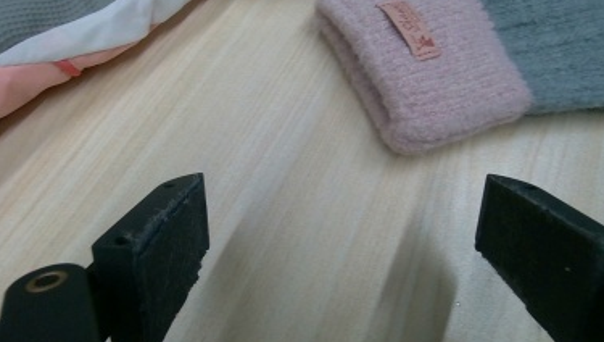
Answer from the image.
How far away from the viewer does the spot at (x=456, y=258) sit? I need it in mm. about 114 mm
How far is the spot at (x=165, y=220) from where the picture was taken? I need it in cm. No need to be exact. about 7 cm
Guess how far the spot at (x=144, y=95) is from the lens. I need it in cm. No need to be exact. about 14 cm
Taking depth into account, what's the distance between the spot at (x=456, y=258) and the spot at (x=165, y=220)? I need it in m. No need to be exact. about 0.09 m
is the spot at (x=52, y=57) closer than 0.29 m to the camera yes
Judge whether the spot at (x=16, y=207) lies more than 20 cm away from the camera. no
